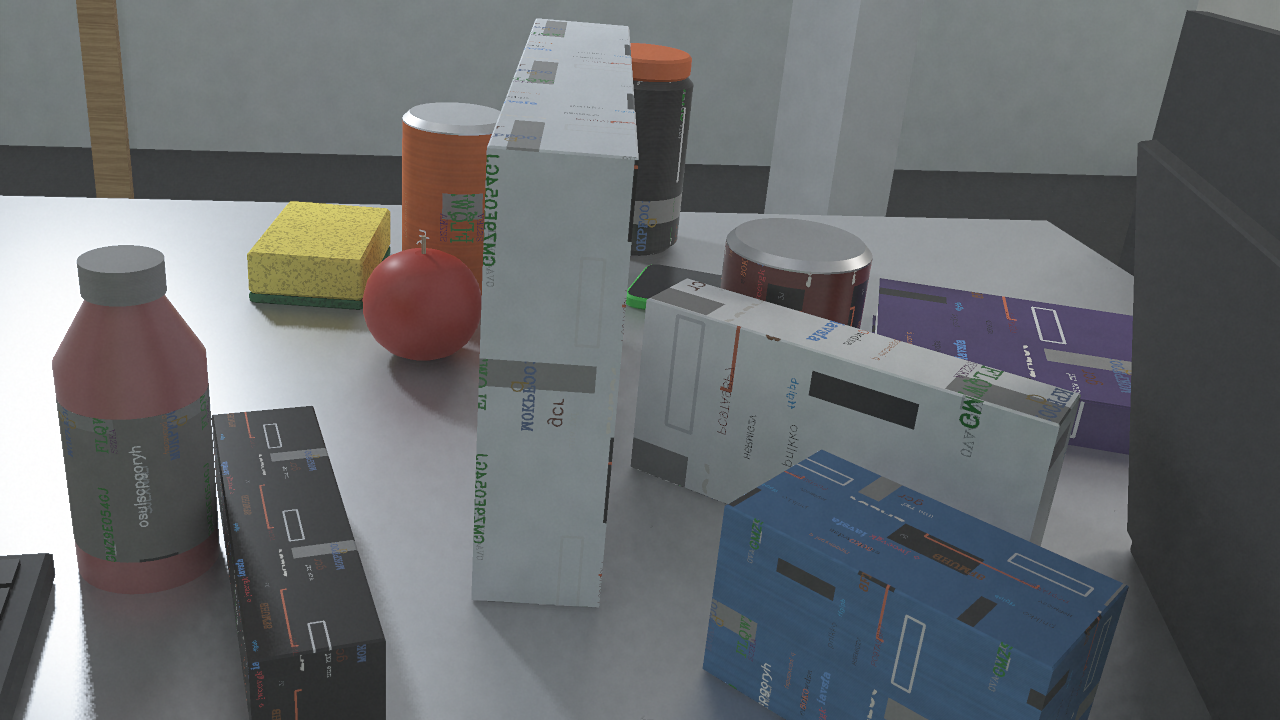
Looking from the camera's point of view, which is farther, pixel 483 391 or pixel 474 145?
pixel 474 145

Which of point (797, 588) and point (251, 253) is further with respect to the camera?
point (251, 253)

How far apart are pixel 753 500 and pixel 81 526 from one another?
0.261 meters

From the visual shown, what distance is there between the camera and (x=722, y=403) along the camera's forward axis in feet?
1.820

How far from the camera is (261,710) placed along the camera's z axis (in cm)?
39.6

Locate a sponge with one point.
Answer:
(318, 255)

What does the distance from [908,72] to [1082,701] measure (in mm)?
1655

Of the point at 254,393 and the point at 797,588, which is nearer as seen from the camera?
the point at 797,588

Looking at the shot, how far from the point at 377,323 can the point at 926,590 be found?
0.375 meters

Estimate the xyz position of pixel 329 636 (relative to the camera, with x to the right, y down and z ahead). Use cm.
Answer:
(-10.5, 9.3, 40.1)

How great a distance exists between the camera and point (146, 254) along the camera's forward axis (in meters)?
0.447

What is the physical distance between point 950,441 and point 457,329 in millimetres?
289

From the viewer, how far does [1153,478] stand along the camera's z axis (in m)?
0.512

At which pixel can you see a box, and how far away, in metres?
(553,315), 0.434 metres

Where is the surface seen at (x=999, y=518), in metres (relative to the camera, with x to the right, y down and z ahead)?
(0.151, 0.066, 0.499)

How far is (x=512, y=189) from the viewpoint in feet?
1.358

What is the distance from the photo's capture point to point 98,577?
1.541 ft

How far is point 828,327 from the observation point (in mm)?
545

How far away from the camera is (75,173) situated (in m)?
3.601
